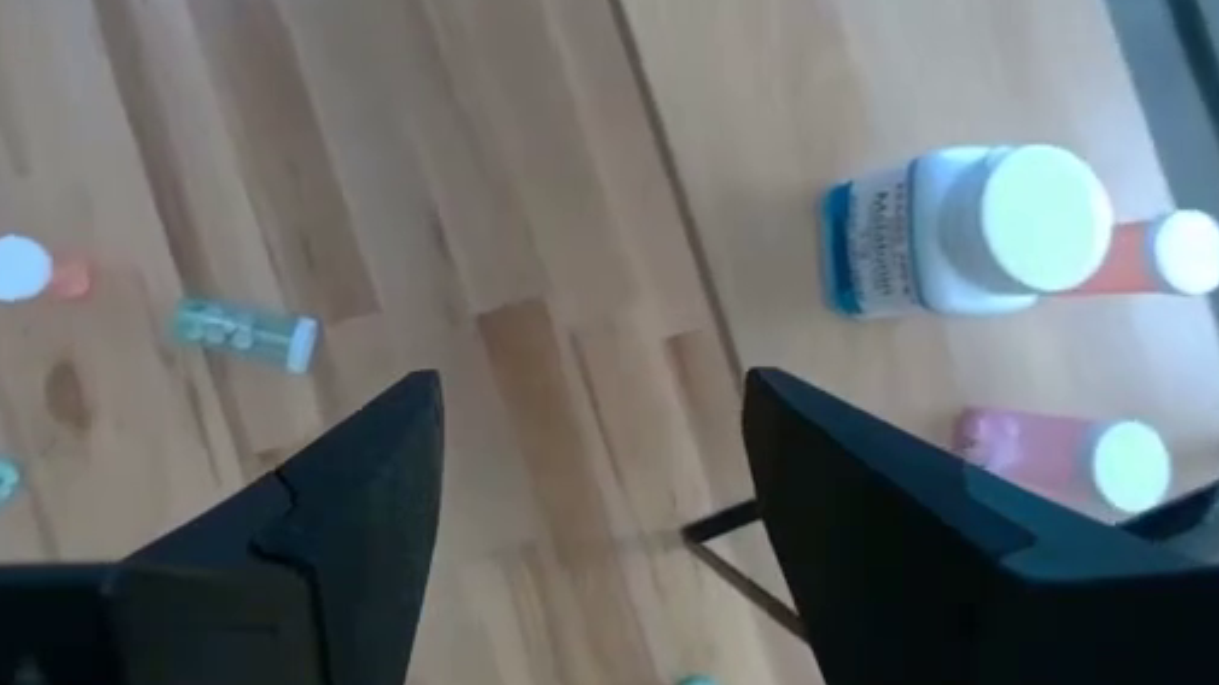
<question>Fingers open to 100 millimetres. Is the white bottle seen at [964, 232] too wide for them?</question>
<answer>Nope.</answer>
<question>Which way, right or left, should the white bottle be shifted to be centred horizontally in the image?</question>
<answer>Left.</answer>
